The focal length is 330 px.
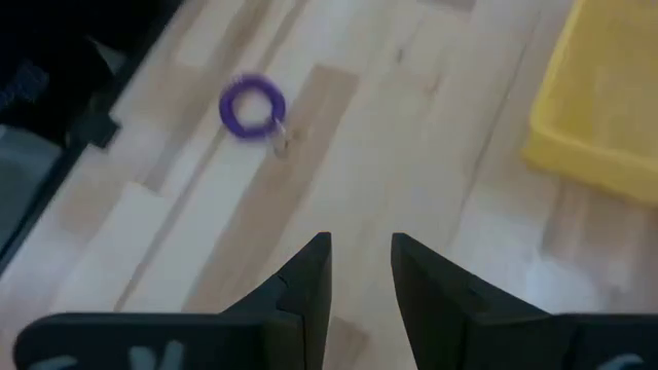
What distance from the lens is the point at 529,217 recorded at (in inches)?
7.48

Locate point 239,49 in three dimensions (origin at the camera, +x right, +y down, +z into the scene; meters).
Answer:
(-0.072, -0.109, 0.262)

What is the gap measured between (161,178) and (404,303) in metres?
0.208

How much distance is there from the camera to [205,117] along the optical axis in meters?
0.249

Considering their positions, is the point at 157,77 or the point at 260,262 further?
the point at 157,77

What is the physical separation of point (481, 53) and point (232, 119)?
0.587ft

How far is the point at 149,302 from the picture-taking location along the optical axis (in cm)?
21.3

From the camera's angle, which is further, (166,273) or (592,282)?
(166,273)

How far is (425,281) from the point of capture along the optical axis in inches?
3.00

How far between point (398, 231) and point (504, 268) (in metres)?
0.061

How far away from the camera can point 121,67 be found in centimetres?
27.7

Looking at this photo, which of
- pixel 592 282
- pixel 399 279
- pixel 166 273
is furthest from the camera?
pixel 166 273

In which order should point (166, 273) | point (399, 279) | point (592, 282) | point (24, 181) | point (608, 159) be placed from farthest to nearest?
point (24, 181) > point (166, 273) > point (592, 282) > point (608, 159) > point (399, 279)

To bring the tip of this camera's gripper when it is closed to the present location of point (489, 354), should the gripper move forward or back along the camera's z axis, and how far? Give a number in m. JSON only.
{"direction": "back", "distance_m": 0.057}

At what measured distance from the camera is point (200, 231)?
0.221m

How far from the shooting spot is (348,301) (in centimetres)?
19.4

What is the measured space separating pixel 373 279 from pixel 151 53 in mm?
254

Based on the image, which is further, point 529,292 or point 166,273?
point 166,273

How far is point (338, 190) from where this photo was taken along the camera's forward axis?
0.214m

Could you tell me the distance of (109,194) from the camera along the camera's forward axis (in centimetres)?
24.2

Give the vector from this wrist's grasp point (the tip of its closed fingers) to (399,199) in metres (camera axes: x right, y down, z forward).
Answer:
(0.032, -0.011, 0.097)

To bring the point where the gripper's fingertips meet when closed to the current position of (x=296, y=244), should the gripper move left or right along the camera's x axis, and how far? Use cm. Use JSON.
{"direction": "left", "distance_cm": 3.2}

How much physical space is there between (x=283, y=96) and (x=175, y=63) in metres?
0.102

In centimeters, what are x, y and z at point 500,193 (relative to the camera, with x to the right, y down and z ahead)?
(10.0, 0.3, 19.7)

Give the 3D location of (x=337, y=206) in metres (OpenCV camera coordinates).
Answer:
(0.004, 0.012, 0.211)

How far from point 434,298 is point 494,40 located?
0.219 metres

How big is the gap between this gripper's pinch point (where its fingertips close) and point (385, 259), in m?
0.093
